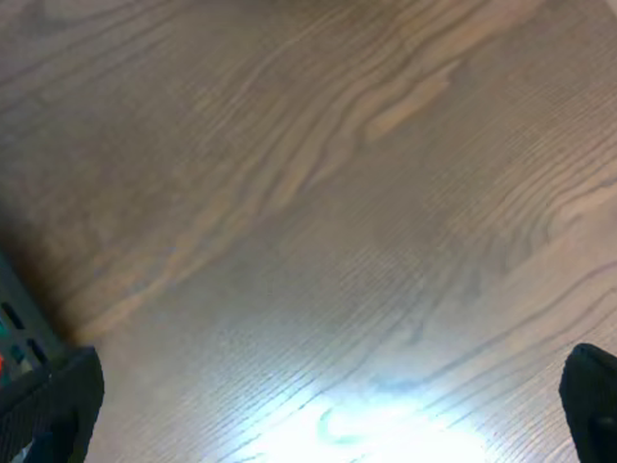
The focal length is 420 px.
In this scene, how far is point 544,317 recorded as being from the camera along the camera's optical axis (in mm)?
393

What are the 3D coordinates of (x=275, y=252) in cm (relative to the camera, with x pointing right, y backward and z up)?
(-3.0, -39.8, -2.0)

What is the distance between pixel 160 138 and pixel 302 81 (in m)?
0.144

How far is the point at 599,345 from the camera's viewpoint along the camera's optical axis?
15.44 inches

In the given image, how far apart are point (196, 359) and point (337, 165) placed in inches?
8.94

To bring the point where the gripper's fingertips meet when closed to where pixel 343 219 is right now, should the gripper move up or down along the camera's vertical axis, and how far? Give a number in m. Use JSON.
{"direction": "up", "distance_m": 0.046}

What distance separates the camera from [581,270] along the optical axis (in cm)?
39.1

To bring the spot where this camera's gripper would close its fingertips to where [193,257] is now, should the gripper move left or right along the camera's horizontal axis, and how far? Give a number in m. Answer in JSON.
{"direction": "left", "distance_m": 0.114}

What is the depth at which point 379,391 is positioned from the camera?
39.8 cm

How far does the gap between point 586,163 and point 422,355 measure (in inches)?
9.75

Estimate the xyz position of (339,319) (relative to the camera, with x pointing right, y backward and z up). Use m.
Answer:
(0.031, -0.398, -0.084)

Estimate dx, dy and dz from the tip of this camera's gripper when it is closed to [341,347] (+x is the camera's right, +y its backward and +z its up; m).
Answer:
(0.026, -0.303, -0.077)

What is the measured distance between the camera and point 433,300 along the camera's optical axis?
15.55 inches

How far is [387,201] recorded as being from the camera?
39.5 cm

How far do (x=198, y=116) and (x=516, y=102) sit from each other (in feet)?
1.001

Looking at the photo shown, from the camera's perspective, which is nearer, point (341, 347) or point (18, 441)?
point (18, 441)

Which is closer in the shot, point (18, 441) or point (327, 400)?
point (18, 441)

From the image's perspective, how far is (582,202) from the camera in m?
0.390

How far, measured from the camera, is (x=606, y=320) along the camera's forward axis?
1.284 ft

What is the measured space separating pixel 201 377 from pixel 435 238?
10.19 inches

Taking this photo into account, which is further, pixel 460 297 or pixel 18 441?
pixel 460 297

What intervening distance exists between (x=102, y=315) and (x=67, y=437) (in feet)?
1.154

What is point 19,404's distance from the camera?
75mm

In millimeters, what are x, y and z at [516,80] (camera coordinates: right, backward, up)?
(202, -390, 147)

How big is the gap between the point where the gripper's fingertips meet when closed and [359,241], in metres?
0.305
